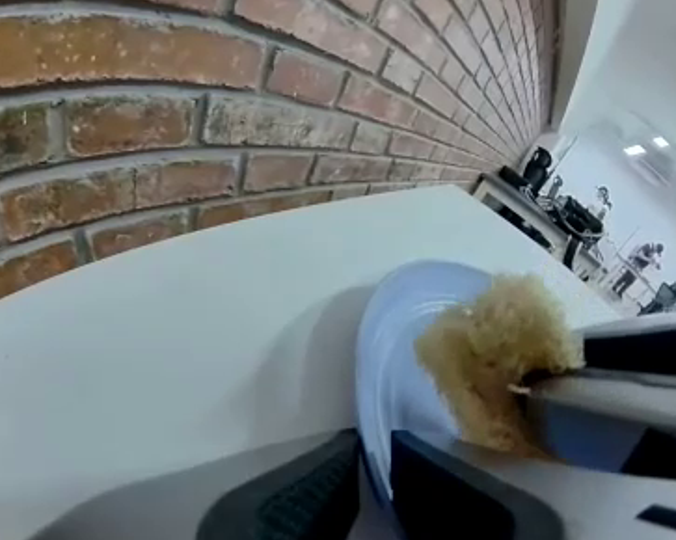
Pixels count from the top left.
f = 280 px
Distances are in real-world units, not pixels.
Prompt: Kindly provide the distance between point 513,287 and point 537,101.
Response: 1829mm

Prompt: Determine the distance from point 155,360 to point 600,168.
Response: 4891mm

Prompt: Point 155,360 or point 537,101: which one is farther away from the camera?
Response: point 537,101

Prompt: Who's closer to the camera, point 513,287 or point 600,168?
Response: point 513,287

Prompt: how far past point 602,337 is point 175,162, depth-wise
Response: 166mm

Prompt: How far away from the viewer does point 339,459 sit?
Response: 84mm

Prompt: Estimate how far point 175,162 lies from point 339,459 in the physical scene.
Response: 284mm

